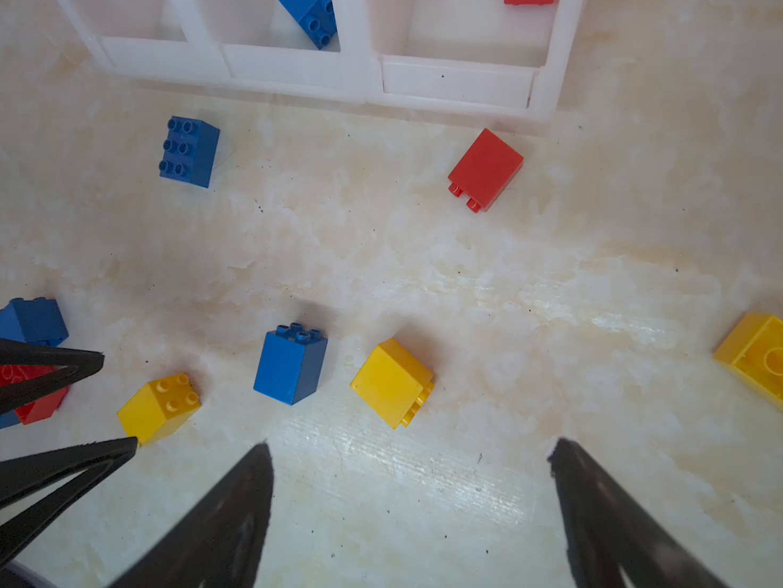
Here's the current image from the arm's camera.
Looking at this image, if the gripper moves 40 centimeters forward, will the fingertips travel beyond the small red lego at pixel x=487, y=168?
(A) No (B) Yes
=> B
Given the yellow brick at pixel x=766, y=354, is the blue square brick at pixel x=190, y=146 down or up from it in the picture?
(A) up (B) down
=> A
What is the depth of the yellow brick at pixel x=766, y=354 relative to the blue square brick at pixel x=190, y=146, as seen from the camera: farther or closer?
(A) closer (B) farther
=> A
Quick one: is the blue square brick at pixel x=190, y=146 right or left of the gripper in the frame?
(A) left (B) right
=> A
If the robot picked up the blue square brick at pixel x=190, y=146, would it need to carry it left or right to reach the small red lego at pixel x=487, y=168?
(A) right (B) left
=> A
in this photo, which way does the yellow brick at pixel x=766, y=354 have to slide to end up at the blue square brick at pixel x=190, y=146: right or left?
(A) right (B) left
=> B
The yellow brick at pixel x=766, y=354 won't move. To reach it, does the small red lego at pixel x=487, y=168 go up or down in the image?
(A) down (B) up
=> A
